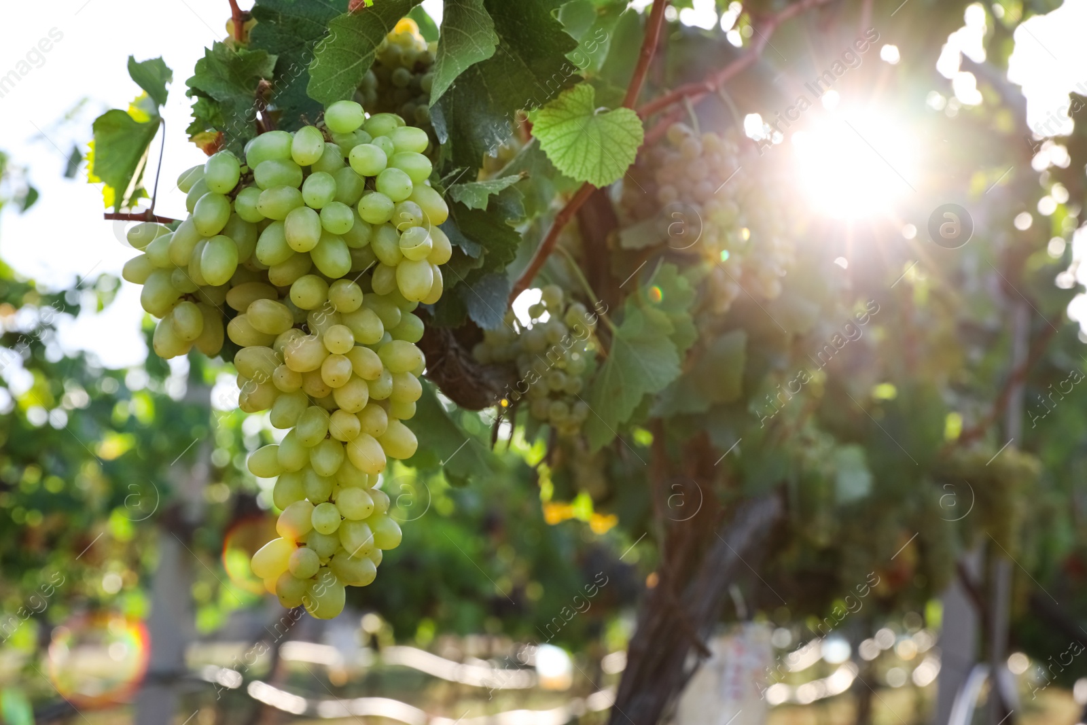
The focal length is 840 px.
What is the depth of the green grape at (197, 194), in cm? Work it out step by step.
Edge pixels: (206, 181), (186, 208)
Physical size ~ 2.1 cm
Size in the image = sqrt((206 - 186)**2 + (208 - 181)**2) = 34 px
Distance from the camera = focal length * physical size / size in the image = 840 * 2.1 / 34 = 51.9 cm
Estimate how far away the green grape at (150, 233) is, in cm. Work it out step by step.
Edge pixels: (132, 246), (164, 224)
Physical size ~ 2.6 cm
Size in the image = sqrt((164 - 132)**2 + (246 - 224)**2) = 39 px
Distance from the camera = focal length * physical size / size in the image = 840 * 2.6 / 39 = 56.0 cm
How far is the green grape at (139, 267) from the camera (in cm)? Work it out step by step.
Edge pixels: (122, 269), (153, 269)
Physical size ~ 2.1 cm
Size in the image = 153 - 122 = 31 px
Distance from the camera = focal length * physical size / size in the image = 840 * 2.1 / 31 = 56.9 cm
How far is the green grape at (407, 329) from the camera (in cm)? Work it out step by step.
Edge pixels: (390, 330), (424, 330)
Physical size ~ 2.3 cm
Size in the image = 424 - 390 = 34 px
Distance from the camera = focal length * physical size / size in the image = 840 * 2.3 / 34 = 56.8 cm
